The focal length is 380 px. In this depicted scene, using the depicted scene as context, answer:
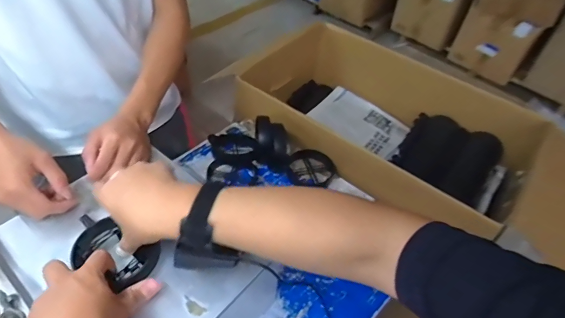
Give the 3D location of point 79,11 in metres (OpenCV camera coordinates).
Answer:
(-0.309, -0.225, 0.575)

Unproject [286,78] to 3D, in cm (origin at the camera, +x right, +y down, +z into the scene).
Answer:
(1.2, -23.9, 112.2)

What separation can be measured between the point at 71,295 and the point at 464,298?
353 mm

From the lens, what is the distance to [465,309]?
1.039 feet

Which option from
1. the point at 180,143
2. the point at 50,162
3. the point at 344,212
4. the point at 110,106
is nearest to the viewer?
the point at 344,212

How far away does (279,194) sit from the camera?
1.290ft

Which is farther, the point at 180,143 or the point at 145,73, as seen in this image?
the point at 180,143

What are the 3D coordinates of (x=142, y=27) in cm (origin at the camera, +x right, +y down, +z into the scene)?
(-26.0, -24.4, 70.2)

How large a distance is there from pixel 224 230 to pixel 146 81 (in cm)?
35.4

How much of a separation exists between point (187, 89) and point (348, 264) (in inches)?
65.52

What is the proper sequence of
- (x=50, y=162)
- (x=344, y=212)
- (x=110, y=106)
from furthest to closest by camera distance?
(x=110, y=106) > (x=50, y=162) > (x=344, y=212)

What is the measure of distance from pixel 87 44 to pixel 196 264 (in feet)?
1.35

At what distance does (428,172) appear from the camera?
108.8cm

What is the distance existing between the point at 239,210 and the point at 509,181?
921mm

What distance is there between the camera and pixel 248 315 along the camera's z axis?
0.61 meters

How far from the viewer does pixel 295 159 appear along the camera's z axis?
837mm

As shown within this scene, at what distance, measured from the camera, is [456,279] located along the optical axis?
0.33 metres

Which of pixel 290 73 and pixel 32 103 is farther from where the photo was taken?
pixel 290 73

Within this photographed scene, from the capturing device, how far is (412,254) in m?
0.35

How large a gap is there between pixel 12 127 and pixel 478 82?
248.5cm

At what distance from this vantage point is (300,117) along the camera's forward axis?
813 mm

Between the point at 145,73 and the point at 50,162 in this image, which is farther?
the point at 145,73

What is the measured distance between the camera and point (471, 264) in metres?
0.33
